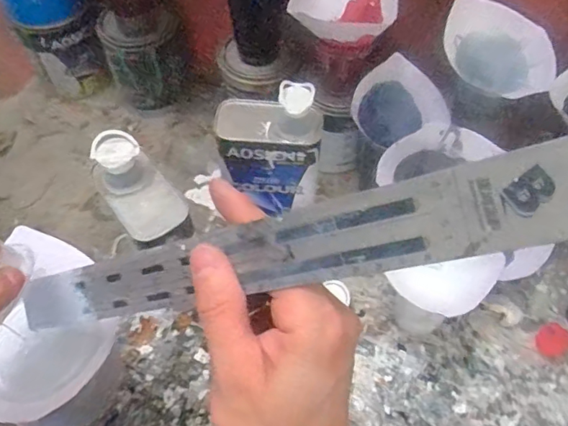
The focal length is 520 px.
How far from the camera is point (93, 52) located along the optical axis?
77.8cm

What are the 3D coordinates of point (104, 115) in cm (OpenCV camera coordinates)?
(-27.8, -15.1, 82.2)

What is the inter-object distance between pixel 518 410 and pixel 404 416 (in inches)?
5.26

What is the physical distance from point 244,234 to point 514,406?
487 mm

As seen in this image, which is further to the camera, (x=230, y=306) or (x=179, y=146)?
(x=179, y=146)

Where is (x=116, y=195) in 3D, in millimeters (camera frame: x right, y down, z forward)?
(-163, -17, 518)

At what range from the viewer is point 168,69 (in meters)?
0.750

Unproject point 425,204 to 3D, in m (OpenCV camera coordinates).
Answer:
(0.051, -0.003, 0.183)

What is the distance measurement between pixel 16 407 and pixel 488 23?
55.9 cm

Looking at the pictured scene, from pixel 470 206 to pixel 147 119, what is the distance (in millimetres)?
712

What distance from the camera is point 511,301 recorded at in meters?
0.641

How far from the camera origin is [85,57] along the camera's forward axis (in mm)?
783

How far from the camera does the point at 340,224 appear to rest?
8.06 inches

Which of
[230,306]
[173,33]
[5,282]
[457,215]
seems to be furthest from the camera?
[173,33]

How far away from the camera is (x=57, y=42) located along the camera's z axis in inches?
29.56

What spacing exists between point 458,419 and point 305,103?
0.385m

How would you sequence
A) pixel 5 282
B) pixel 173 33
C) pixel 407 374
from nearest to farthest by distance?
1. pixel 5 282
2. pixel 407 374
3. pixel 173 33

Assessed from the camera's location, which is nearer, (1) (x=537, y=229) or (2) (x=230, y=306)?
(1) (x=537, y=229)

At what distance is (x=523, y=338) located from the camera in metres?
0.617

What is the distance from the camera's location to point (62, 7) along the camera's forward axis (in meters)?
0.705

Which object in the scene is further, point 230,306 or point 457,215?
point 230,306

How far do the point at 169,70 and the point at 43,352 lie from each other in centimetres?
47.9

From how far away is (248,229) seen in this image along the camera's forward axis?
233 mm
